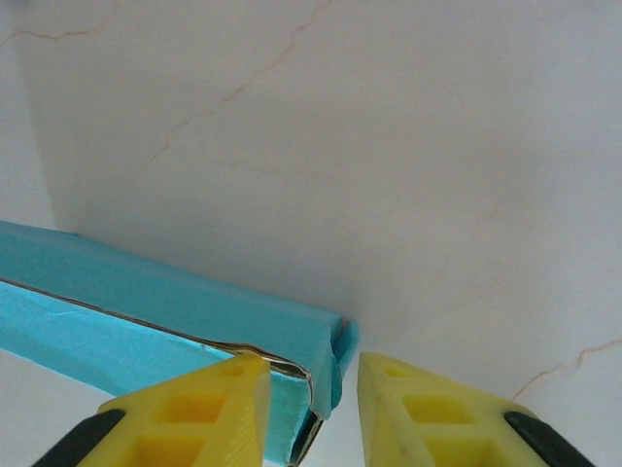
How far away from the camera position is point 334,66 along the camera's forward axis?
0.248 metres

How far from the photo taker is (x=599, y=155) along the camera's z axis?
0.718 feet

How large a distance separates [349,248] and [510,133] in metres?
0.119

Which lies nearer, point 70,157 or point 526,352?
point 526,352

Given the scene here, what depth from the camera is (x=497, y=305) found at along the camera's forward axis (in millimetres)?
222

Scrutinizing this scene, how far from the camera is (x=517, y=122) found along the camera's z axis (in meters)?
0.227

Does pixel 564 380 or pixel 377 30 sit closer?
pixel 564 380

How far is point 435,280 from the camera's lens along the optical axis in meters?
0.228

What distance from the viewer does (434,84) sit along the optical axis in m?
0.237

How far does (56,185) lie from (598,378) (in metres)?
0.367

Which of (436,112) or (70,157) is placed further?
(70,157)

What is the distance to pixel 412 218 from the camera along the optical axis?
0.764 ft

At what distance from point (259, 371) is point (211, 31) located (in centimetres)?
25.5

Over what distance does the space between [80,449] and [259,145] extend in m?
0.215

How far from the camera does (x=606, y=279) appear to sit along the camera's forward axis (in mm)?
213

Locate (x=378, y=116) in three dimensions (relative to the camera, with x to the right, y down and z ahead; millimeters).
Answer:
(44, -74, 241)

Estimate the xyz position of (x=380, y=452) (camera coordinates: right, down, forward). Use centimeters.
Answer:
(1.3, 4.1, 7.1)

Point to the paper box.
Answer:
(194, 301)
